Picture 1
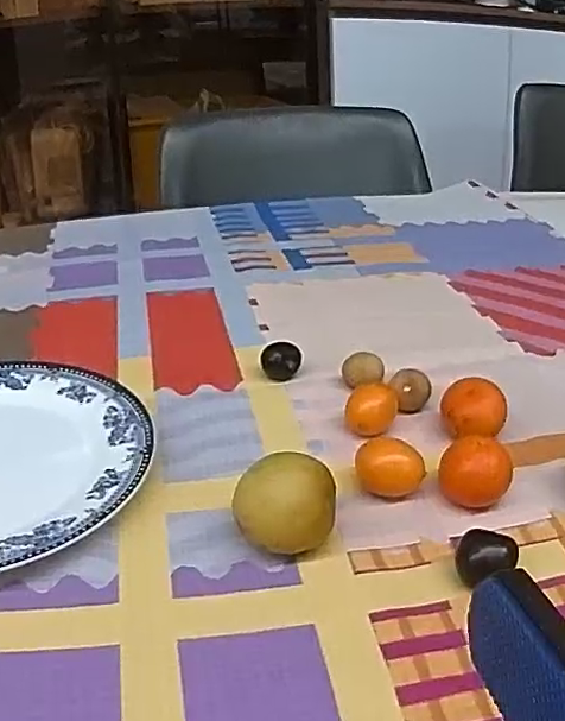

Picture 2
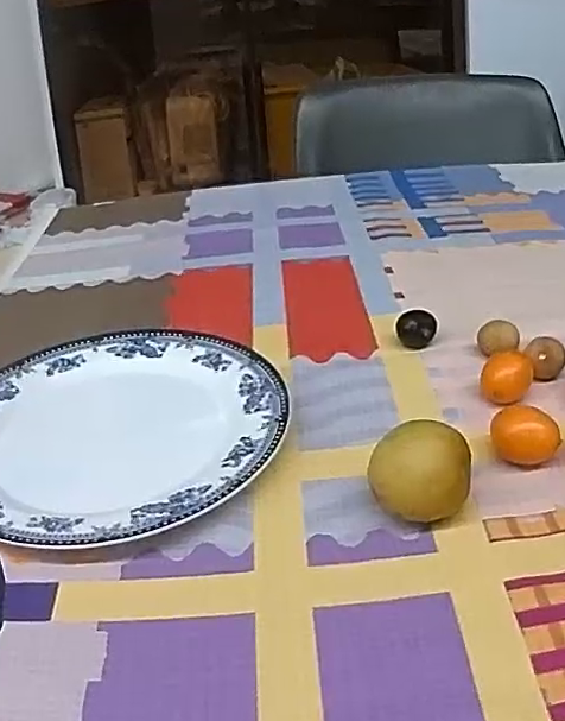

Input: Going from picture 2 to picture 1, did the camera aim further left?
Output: No
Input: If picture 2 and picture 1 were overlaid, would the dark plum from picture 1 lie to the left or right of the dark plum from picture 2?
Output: Left
